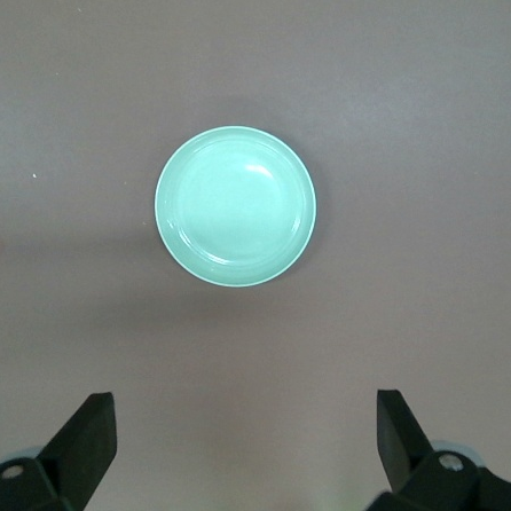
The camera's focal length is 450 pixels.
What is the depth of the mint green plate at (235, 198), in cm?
55.7
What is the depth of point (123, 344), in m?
0.603
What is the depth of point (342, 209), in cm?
56.7
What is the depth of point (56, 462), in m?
0.113
